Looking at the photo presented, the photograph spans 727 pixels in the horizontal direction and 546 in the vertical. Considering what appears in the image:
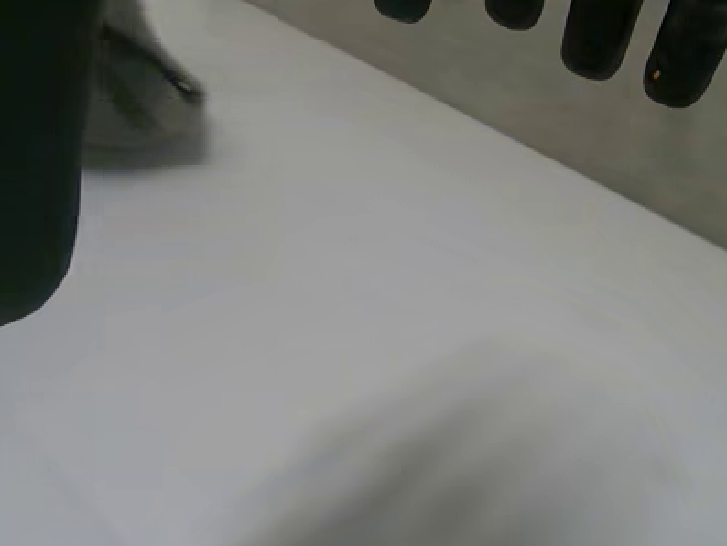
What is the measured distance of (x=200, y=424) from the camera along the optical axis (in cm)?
27.6

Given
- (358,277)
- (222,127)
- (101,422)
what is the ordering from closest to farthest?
(101,422)
(358,277)
(222,127)

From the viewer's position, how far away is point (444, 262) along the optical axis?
429 mm

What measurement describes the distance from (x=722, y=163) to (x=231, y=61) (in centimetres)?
44.7

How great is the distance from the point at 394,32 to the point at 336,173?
32.3 cm

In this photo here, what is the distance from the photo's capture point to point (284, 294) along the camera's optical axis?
0.36 metres

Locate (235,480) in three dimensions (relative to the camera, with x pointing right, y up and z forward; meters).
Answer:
(-0.045, -0.073, 0.258)

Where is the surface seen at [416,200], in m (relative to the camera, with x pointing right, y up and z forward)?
(0.037, 0.051, 0.501)

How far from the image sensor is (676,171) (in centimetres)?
60.8

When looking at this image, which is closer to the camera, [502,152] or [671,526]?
[671,526]

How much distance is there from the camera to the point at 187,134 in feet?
1.65

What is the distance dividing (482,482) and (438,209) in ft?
0.81

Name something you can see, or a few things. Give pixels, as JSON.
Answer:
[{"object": "towel", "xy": [132, 83]}]

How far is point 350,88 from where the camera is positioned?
27.61 inches

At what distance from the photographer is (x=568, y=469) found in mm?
301

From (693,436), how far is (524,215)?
0.748 ft

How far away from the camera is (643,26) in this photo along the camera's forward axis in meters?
0.60

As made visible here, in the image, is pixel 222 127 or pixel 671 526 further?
pixel 222 127
